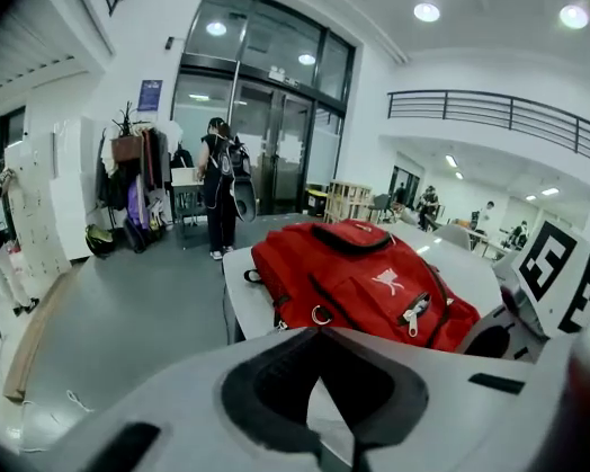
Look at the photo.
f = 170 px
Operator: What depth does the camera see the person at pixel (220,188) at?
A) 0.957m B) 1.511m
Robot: B
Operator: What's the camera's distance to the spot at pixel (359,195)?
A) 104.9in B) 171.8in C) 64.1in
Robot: A
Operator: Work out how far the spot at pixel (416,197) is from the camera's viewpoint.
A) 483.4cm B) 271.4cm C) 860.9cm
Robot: A
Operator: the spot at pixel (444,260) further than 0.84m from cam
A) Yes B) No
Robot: B
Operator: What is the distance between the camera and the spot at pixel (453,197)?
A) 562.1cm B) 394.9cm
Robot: B
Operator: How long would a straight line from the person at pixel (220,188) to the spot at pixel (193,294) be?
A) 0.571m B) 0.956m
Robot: B
